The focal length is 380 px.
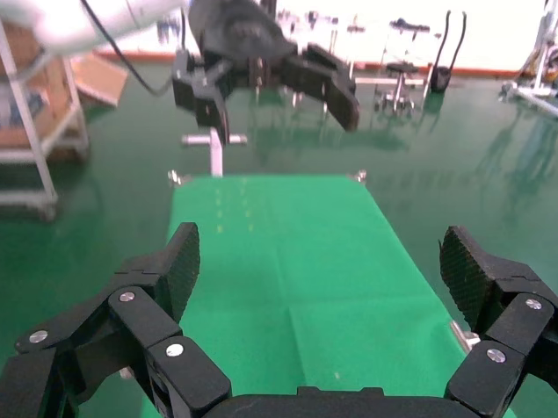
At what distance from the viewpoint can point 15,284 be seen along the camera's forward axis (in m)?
1.394

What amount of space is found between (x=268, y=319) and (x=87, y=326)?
708 mm

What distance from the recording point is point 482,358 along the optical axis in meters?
0.078

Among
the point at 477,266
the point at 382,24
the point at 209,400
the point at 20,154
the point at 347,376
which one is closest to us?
the point at 209,400

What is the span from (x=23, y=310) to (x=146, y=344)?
1.490 m

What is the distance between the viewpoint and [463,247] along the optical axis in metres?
0.129

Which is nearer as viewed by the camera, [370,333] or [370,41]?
[370,333]

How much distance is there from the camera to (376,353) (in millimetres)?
700

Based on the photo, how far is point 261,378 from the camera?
67.2 centimetres

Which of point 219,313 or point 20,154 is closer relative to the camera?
point 219,313

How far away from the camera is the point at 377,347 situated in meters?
0.710

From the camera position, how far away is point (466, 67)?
372.9cm

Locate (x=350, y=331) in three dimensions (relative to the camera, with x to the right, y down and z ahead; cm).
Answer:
(14.1, 24.1, 74.4)

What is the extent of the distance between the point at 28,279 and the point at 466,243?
1625 millimetres

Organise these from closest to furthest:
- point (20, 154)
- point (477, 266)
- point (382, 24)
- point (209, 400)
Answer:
point (209, 400) → point (477, 266) → point (20, 154) → point (382, 24)

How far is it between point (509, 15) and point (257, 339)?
409.7 centimetres

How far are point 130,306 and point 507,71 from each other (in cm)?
460.3

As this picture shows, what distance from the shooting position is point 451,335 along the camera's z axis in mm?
722

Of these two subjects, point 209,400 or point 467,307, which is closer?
point 209,400

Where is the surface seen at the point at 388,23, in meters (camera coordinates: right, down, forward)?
(0.923, -1.559, 3.173)

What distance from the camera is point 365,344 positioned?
2.350 feet

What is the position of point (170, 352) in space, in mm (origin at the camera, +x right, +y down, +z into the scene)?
(-23, 31, 82)

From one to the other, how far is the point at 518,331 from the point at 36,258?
1738mm
